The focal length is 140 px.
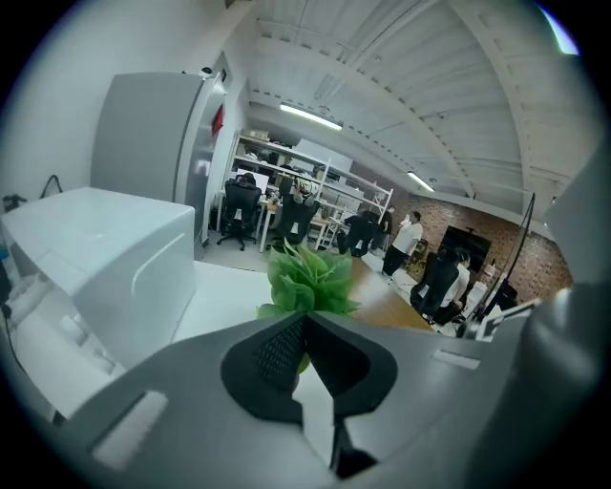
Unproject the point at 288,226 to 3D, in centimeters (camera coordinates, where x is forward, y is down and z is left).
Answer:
(196.9, -22.1, 22.8)

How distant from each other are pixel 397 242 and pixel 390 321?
2.791 m

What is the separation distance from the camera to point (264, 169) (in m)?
2.894

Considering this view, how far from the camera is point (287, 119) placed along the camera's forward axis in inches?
104.95

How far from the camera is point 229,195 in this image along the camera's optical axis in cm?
179.5

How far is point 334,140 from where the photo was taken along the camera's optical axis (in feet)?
10.425

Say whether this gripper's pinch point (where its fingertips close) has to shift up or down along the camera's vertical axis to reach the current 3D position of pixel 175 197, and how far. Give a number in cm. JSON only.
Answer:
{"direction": "up", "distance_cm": 24.2}

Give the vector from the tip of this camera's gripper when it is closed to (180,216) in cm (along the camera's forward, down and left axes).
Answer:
(12.4, -10.6, 25.6)

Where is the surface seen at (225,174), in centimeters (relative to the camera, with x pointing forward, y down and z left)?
(245.1, -133.8, 154.9)

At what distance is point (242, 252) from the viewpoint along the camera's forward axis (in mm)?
2075

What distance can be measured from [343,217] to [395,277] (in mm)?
1896

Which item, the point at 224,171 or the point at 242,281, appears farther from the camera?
the point at 224,171

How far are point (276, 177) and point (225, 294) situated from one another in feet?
9.832

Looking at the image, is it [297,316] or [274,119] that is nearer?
[297,316]

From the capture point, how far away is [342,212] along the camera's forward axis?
3212mm

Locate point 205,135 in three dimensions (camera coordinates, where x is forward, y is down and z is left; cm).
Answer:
(49.8, -50.2, 46.3)

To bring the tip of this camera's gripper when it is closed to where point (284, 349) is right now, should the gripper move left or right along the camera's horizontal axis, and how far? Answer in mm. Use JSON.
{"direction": "left", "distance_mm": 21}

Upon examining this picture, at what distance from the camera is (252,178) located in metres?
1.913

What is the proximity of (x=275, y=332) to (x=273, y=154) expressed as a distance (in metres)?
3.605

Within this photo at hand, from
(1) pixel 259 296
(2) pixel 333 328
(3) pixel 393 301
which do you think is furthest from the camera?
(3) pixel 393 301

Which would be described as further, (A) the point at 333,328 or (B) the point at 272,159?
(B) the point at 272,159

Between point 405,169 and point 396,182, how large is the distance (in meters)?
0.661

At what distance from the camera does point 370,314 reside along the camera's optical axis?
0.563m

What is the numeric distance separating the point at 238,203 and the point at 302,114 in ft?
6.179

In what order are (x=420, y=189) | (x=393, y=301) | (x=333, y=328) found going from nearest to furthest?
1. (x=333, y=328)
2. (x=393, y=301)
3. (x=420, y=189)

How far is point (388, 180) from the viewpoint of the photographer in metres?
4.365

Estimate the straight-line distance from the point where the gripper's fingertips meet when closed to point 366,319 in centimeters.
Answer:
54.8
